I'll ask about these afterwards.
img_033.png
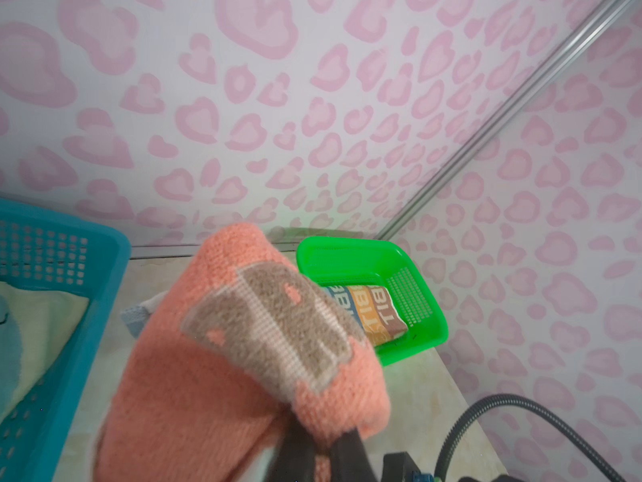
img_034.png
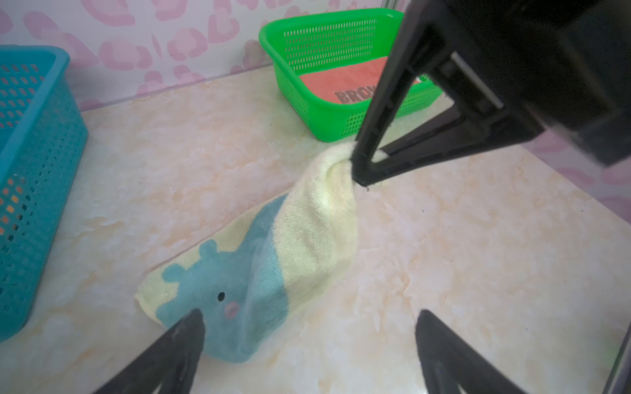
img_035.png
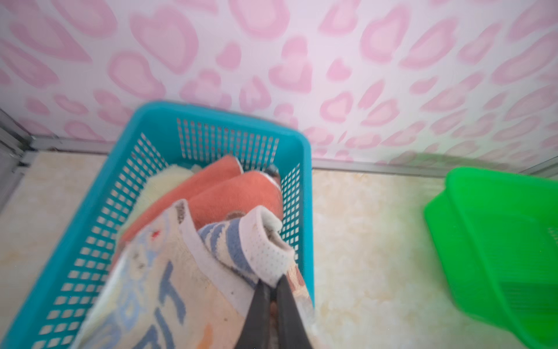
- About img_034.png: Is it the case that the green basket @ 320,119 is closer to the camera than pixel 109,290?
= No.
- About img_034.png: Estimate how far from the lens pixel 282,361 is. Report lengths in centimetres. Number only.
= 23.0
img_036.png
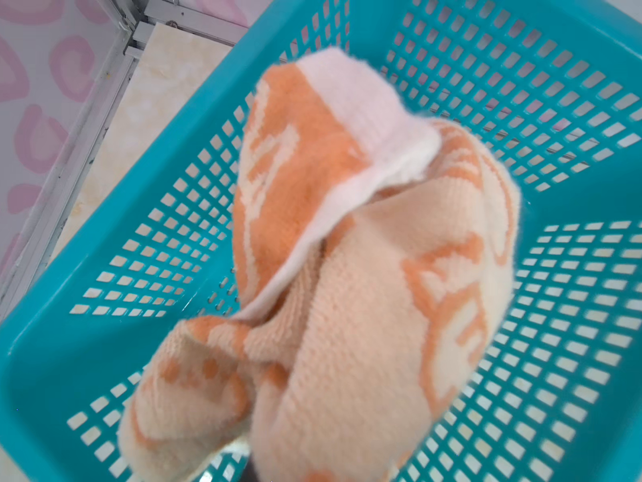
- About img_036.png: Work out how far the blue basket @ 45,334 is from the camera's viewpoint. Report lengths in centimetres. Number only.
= 12.7
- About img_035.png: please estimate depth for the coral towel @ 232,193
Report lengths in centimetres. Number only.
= 26.7
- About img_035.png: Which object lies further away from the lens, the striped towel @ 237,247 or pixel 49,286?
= pixel 49,286
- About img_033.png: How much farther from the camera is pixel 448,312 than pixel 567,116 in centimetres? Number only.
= 19.7
